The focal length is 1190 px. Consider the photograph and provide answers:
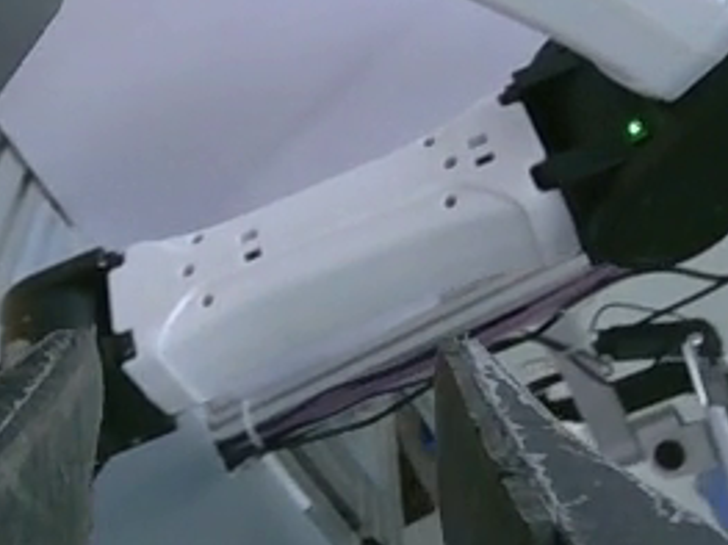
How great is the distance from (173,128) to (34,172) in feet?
0.353

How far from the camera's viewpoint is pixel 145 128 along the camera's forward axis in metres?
0.815

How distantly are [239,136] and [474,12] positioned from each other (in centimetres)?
18.3

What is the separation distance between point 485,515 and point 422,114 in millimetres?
715

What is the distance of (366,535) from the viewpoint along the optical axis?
1.137 metres

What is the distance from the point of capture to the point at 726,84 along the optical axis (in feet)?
1.422

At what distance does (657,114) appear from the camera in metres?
0.450

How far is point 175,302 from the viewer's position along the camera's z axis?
510 mm

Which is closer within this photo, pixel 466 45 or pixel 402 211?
pixel 402 211

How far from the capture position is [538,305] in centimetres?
86.4

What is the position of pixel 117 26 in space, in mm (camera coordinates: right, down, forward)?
(-163, -163, 772)

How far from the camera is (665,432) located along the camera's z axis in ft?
3.033

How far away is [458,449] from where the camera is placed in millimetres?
116

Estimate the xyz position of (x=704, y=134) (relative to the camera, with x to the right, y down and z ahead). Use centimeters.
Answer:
(12.7, -5.2, 44.7)

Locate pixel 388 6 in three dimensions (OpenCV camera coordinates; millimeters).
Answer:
(16, -172, 761)

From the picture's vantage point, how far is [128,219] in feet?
2.813

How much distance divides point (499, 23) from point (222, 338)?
1.163 ft

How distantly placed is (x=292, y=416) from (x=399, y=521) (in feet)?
1.212

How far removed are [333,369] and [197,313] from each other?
1.341 feet
